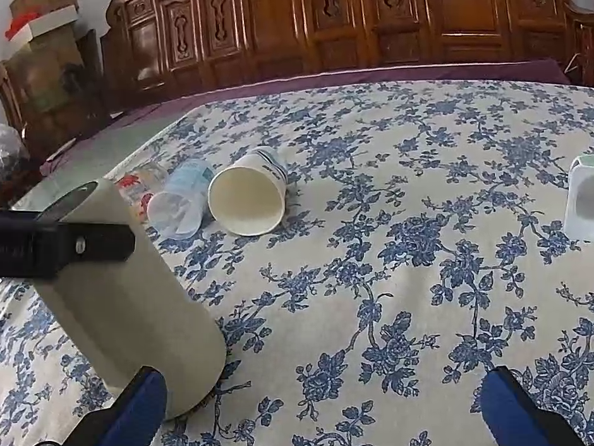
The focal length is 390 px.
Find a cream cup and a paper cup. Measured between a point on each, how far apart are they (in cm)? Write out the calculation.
Cream cup: pixel (137, 293), depth ≈ 18.5 cm
Paper cup: pixel (248, 204), depth ≈ 35.0 cm
Gap across the image ≈ 7.4 cm
Depth gap = 35.0 - 18.5 = 16.5 cm
Distance = √(gap across the image² + depth gap²) = √(7.4² + 16.5²) = 18.1 cm
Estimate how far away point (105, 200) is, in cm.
17.4
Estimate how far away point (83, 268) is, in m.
0.161
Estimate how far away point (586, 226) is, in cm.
25.8
